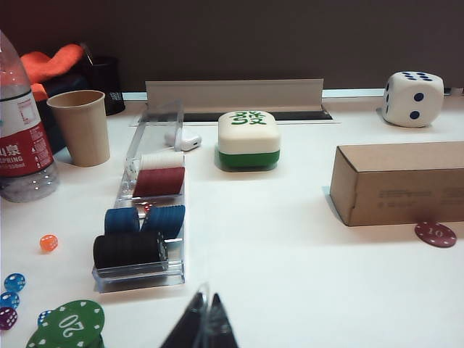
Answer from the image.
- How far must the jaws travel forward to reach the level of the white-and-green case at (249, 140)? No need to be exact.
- 0.34 meters
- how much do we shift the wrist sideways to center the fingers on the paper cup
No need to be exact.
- left: 0.21 meters
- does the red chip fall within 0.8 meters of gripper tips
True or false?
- true
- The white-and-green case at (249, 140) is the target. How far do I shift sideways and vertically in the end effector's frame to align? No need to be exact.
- right: 0.02 meters / down: 0.09 meters
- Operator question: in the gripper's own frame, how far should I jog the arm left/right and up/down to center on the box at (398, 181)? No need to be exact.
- right: 0.17 meters / down: 0.09 meters
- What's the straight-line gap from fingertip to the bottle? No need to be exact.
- 0.36 meters
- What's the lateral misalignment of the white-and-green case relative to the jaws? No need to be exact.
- right: 0.02 meters
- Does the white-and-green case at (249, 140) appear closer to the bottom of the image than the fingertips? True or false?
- false
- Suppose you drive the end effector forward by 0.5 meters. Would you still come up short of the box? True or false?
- false
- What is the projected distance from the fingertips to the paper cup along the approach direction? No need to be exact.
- 0.35 meters
